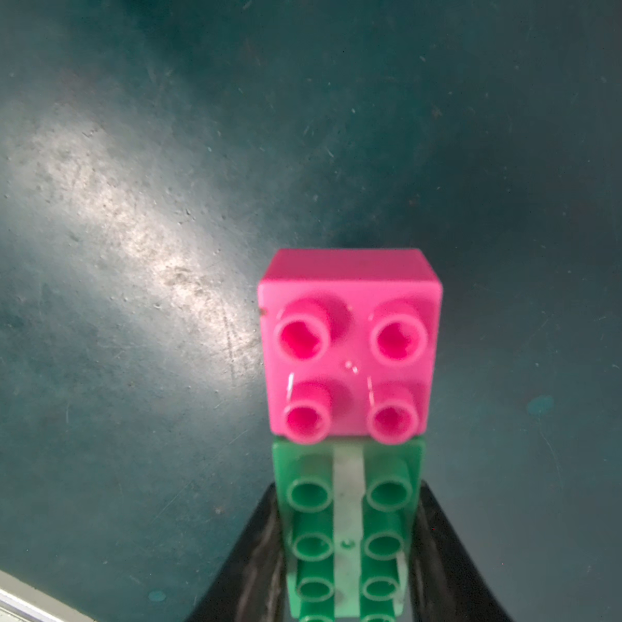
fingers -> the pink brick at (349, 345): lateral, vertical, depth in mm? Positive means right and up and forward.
2, 50, -4
